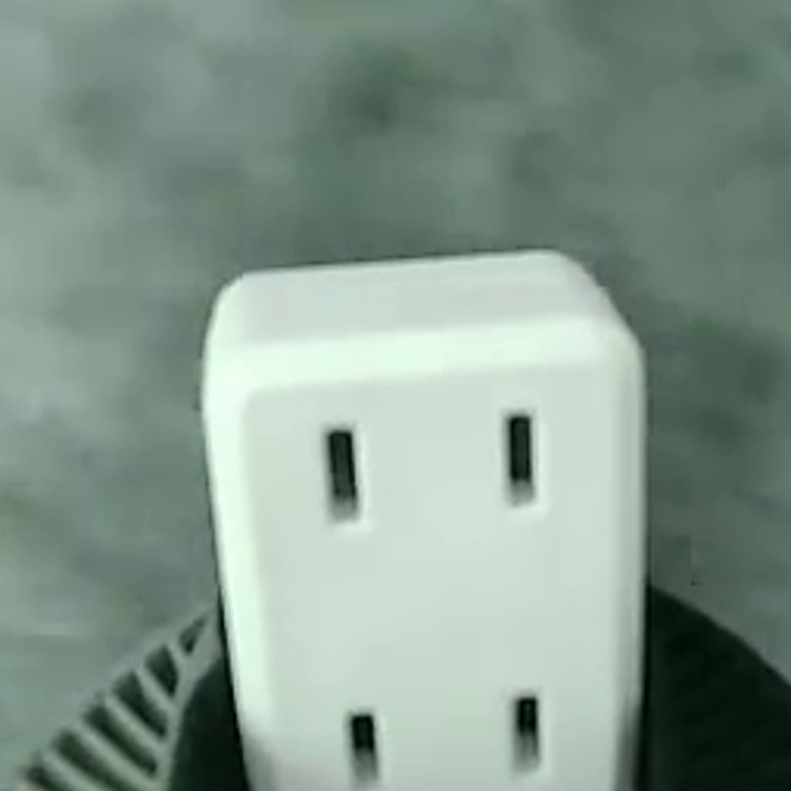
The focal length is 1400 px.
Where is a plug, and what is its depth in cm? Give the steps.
Position in the image: (425, 425)
Endpoints: (225, 620), (641, 589)
Size in pixels = sqrt((641 - 225)**2 + (620 - 589)**2) = 417 px
True size ~ 2.9 cm
Distance from the camera = focal length * true size / size in pixels = 1400 * 2.9 / 417 = 9.7 cm
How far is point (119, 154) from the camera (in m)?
0.110
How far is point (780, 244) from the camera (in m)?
0.118
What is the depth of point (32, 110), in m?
0.108
